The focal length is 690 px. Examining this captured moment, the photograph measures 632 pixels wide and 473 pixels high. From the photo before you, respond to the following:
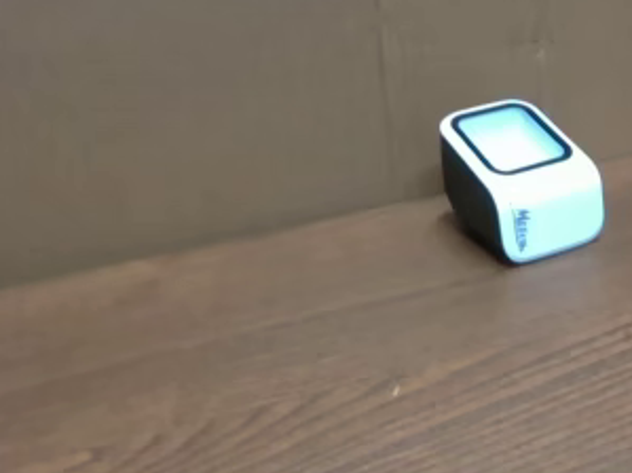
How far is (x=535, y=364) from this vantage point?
15.46 inches

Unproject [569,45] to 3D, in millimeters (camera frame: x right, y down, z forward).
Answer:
(231, -173, 619)

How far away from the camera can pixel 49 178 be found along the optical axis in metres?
0.607

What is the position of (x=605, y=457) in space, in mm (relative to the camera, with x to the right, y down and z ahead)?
(142, 108, 318)

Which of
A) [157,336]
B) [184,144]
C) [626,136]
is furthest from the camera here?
[626,136]

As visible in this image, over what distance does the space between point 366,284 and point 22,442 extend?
252 mm

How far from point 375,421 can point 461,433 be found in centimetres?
4.9

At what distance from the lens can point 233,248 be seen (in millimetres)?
614

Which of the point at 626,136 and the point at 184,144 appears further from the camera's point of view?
the point at 626,136

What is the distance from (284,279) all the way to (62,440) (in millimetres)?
203

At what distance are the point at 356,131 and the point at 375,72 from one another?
0.054m

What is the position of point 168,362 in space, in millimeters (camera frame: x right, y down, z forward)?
(-98, 85, 466)

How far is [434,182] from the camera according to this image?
651mm

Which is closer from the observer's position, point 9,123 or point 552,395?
point 552,395

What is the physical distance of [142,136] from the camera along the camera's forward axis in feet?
1.980

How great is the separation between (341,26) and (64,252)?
31.4 cm

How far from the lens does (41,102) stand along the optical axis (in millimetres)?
584

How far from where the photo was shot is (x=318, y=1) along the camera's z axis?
579 millimetres

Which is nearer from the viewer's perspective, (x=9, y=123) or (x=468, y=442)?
(x=468, y=442)

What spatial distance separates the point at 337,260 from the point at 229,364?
14.6cm

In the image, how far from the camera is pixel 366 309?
482 millimetres

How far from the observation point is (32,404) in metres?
0.447

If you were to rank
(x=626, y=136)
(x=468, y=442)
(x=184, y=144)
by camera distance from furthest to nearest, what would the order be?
(x=626, y=136)
(x=184, y=144)
(x=468, y=442)
